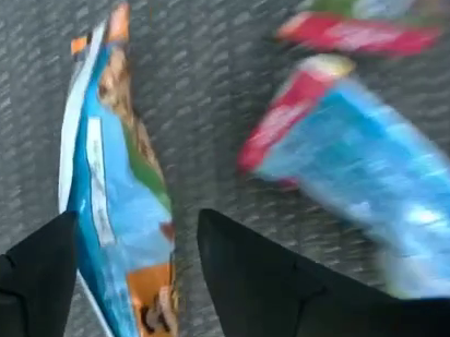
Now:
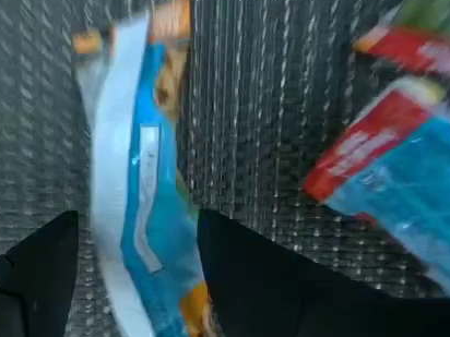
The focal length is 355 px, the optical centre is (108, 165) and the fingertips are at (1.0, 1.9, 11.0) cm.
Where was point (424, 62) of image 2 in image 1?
[334, 40]
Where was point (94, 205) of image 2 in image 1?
[62, 192]
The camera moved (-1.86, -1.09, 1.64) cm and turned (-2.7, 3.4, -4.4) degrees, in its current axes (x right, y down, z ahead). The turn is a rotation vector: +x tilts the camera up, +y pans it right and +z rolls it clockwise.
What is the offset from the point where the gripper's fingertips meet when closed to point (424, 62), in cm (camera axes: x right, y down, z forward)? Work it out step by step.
Same point in image 1: (334, 40)
Lens distortion: small
Corrected for the turn = (334, 40) rotated by (2.7, -3.4, 4.4) degrees = (318, 42)
Disparity in x = 318 - 424 = -106 px
Pixels from centre = 318 - 108 = 210 px
Depth = (focal length * move right - pixels from centre * move ahead) / disparity = (355 * (-1.86) - 210 * 1.64) / (-106) = (-660.3 - 344.4) / (-106) = -1004.7 / (-106) = 9.5 cm
Right of the camera = (x - centre x) * depth / focal length = (424 - 108) * 9.5 / 355 = 8.5 cm
Down from the camera = (y - centre y) * depth / focal length = (62 - 165) * 9.5 / 355 = -2.8 cm
Offset = (right, down, depth) - fingertips = (8.5, -2.8, 9.5) - (1.0, 1.9, 11.0) = (7.5, -4.7, -1.5) cm
Would the fingertips close on that exact spot? no
